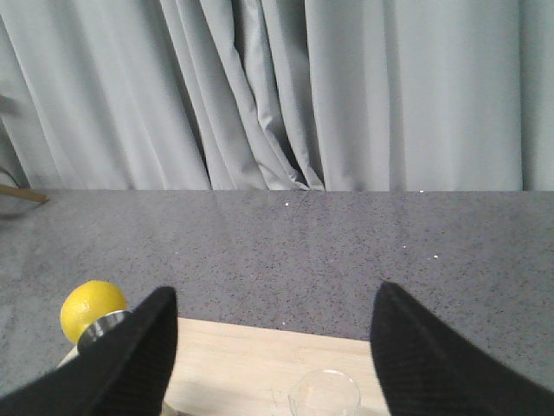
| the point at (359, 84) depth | 25.5in. |
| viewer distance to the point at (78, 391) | 2.6in. |
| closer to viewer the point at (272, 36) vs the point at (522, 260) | The point at (522, 260). |
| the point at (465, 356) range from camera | 3.1in. |
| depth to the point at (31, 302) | 24.0in. |
